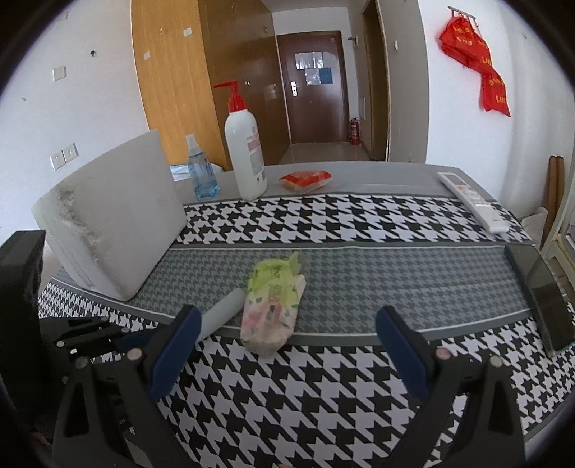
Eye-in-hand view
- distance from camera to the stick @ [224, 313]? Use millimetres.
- 176 millimetres
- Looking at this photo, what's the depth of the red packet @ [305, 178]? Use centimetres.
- 34.1 centimetres
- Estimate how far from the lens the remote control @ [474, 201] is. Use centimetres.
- 24.4 centimetres
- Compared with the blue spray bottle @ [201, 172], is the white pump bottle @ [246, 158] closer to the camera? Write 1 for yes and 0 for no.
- 1
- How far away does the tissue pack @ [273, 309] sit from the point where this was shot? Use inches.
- 6.0 inches
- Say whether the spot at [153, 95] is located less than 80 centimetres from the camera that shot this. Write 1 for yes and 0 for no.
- 0
